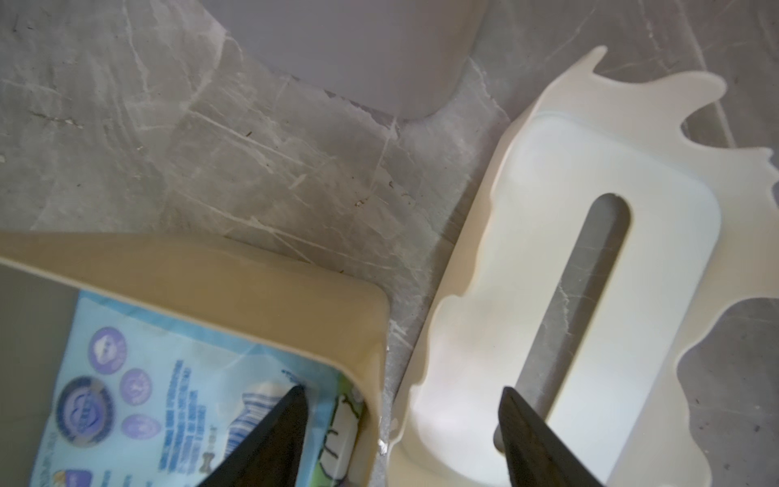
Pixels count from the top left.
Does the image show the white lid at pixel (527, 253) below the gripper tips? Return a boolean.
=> false
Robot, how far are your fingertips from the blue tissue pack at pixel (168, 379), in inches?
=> 3.1 in
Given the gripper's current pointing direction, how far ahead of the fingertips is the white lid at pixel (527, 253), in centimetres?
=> 6.6 cm
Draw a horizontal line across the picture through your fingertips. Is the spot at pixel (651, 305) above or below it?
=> above
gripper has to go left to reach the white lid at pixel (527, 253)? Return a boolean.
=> false
